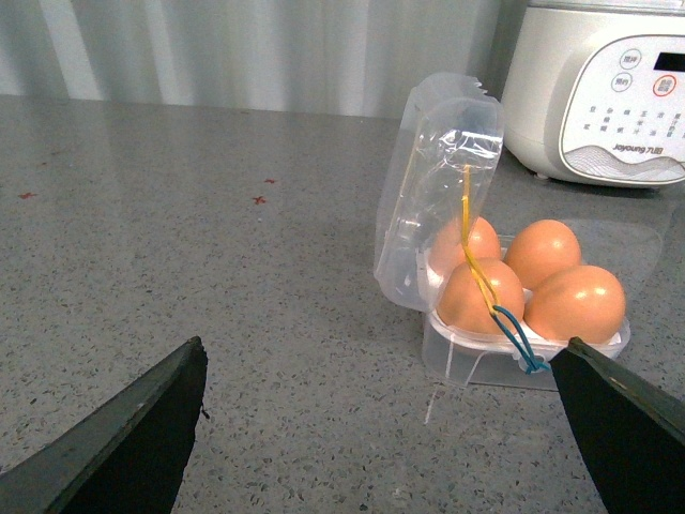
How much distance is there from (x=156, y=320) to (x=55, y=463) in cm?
20.3

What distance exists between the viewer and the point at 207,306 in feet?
0.874

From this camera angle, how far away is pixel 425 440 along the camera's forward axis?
0.194 meters

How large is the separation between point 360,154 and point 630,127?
0.941ft

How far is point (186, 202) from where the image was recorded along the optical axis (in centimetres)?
39.3

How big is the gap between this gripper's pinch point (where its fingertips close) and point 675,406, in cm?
5.7

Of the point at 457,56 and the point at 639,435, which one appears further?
the point at 457,56

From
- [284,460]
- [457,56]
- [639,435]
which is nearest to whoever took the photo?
[639,435]

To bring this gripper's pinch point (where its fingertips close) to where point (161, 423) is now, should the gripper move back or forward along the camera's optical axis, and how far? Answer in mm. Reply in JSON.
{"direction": "back", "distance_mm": 23}

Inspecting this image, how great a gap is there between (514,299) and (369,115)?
570 millimetres

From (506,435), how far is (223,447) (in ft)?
0.425

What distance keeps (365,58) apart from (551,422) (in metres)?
0.614

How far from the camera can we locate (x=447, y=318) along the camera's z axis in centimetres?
21.4

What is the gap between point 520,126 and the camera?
48.0 cm

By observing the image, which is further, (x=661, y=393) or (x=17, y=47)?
(x=17, y=47)

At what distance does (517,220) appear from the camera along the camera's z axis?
1.315 ft

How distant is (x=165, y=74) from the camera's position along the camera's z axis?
69.1 centimetres

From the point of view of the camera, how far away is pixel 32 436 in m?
0.186

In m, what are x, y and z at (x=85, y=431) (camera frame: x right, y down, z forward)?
(-0.042, 0.027, 0.069)

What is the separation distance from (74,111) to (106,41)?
126 mm

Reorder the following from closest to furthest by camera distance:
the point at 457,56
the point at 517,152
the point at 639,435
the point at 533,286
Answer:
the point at 639,435 → the point at 533,286 → the point at 517,152 → the point at 457,56

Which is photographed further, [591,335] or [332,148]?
[332,148]

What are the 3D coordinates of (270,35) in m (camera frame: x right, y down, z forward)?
(-0.111, -0.352, 0.657)

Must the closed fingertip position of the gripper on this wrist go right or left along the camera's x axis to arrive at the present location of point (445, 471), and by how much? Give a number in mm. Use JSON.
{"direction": "right", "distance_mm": 36}

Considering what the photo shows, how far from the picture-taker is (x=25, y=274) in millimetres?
286

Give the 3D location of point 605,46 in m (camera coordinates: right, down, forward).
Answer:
(0.237, -0.195, 0.381)

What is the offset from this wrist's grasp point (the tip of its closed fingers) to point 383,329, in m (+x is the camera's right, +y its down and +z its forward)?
(0.016, 0.018, 0.155)
